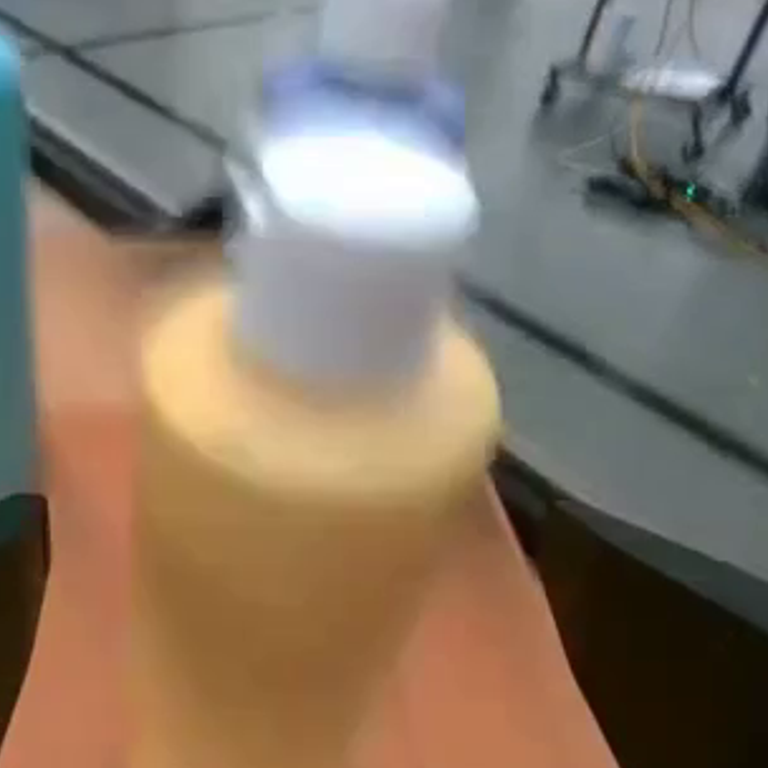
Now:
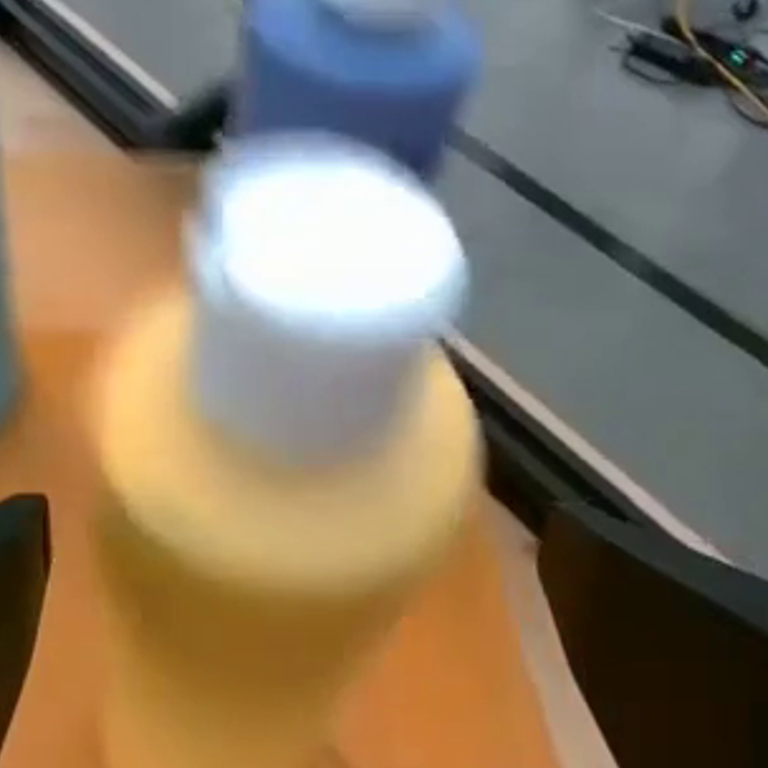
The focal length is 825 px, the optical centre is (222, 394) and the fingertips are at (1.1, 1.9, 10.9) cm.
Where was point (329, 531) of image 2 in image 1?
[372, 445]
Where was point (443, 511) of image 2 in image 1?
[466, 444]
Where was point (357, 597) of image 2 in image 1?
[401, 506]
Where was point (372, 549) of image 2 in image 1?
[407, 468]
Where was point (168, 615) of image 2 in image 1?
[209, 579]
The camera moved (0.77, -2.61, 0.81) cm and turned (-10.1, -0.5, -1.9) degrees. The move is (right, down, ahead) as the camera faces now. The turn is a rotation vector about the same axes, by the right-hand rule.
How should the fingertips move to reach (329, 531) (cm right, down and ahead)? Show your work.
Same point in image 1: (372, 445)
Lens distortion: small
Corrected for the turn = (372, 445) rotated by (10.1, 0.5, 1.9) degrees = (381, 304)
Parallax in y = 304 − 531 = -227 px
Pixels from centre = 304 − 394 = -90 px
Depth = (focal length × move down − pixels from centre × move ahead) / parallax = (825 × (-2.61) − (-90) × 0.81) / (-227) = (-2153.25 − (-72.9)) / (-227) = -2080.35 / (-227) = 9.2 cm
Right of the camera = (x − centre x) × depth / focal length = (329 − 222) × 9.2 / 825 = 1.2 cm
Down from the camera = (y − centre y) × depth / focal length = (531 − 394) × 9.2 / 825 = 1.5 cm
Offset = (right, down, depth) − fingertips = (1.2, 1.5, 9.2) − (1.1, 1.9, 10.9) = (0.1, -0.4, -1.7) cm
Between the fingers? yes
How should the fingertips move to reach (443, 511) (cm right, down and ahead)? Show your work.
Same point in image 1: (466, 444)
Lens distortion: small
Corrected for the turn = (466, 444) rotated by (10.1, 0.5, 1.9) degrees = (475, 306)
Parallax in y = 306 − 511 = -205 px
Pixels from centre = 306 − 394 = -88 px
Depth = (focal length × move down − pixels from centre × move ahead) / parallax = (825 × (-2.61) − (-88) × 0.81) / (-205) = (-2153.25 − (-71.28)) / (-205) = -2081.97 / (-205) = 10.2 cm
Right of the camera = (x − centre x) × depth / focal length = (443 − 222) × 10.2 / 825 = 2.7 cm
Down from the camera = (y − centre y) × depth / focal length = (511 − 394) × 10.2 / 825 = 1.4 cm
Offset = (right, down, depth) − fingertips = (2.7, 1.4, 10.2) − (1.1, 1.9, 10.9) = (1.6, -0.5, -0.7) cm
Between the fingers? yes
